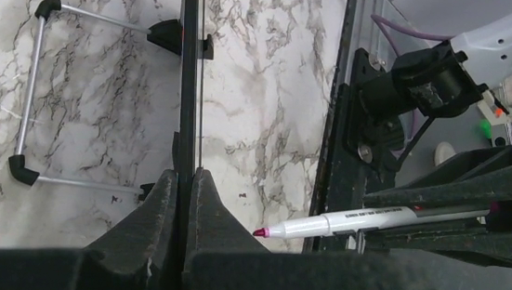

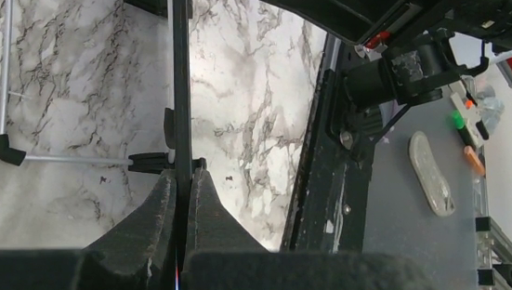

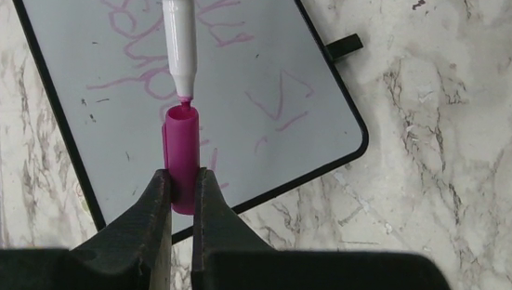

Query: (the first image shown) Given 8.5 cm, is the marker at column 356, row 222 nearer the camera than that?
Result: no
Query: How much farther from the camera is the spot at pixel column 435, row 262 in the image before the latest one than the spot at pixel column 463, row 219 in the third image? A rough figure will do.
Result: 38 cm
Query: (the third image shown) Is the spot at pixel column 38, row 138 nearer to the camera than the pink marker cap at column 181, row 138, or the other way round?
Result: the pink marker cap at column 181, row 138
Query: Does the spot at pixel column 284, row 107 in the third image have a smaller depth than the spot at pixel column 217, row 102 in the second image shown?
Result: yes
